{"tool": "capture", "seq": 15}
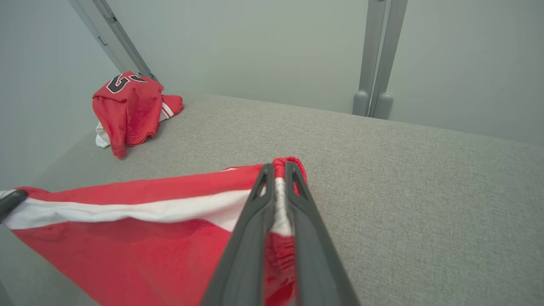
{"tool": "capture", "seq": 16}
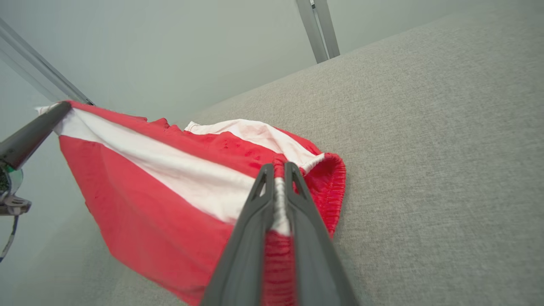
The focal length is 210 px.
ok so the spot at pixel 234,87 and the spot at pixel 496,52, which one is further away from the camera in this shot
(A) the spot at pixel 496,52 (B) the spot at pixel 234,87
B
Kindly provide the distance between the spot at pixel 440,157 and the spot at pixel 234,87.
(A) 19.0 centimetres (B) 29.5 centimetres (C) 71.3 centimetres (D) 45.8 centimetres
C
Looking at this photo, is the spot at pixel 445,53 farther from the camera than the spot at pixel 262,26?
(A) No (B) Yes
A
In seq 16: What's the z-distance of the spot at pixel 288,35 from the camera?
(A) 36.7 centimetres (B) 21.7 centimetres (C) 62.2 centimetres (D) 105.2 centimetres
C
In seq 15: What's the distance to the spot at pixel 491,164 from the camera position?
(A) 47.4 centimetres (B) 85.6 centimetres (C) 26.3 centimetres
C
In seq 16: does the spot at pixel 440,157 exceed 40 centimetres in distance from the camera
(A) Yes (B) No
B
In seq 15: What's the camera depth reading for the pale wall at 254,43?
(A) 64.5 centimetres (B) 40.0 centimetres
A
